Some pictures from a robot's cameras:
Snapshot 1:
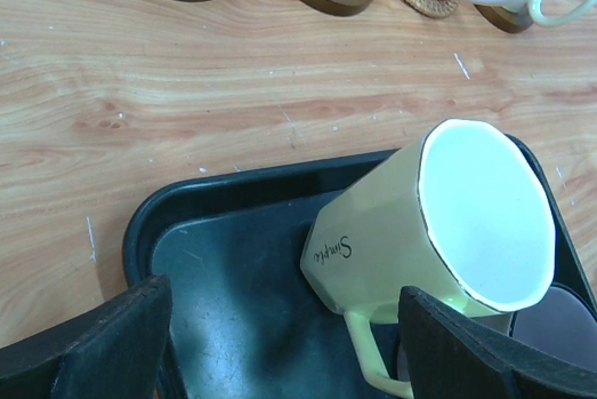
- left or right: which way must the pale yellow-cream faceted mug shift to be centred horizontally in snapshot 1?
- Left.
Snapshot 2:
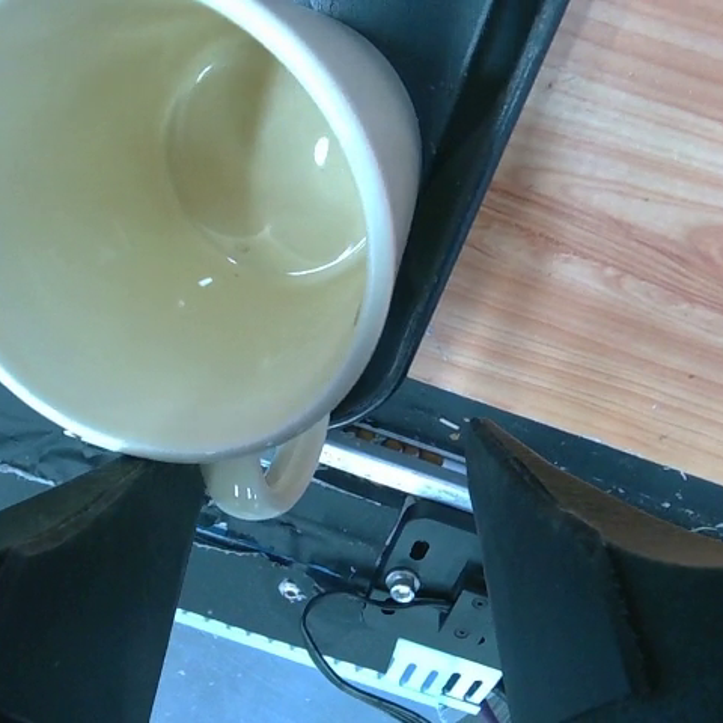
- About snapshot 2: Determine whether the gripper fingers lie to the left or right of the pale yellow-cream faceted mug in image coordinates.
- Right.
